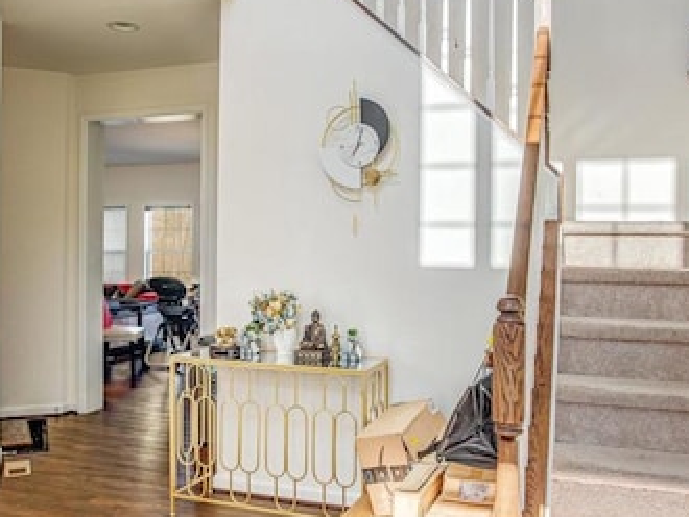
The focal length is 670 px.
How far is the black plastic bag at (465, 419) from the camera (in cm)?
251.2
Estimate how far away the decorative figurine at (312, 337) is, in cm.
339.3
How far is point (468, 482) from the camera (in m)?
2.443
